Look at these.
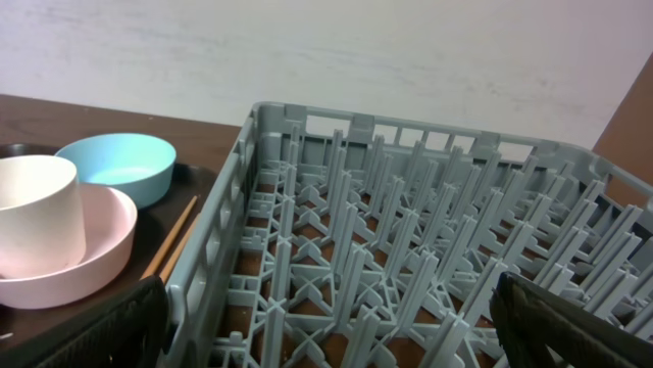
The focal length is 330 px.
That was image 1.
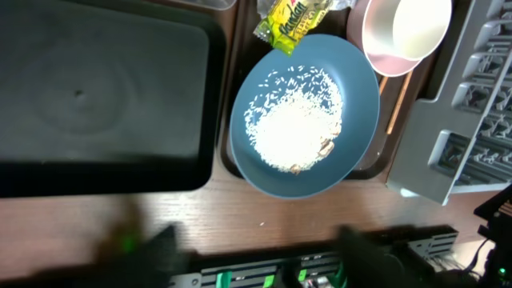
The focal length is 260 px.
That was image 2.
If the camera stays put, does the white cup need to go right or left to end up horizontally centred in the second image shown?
Left.
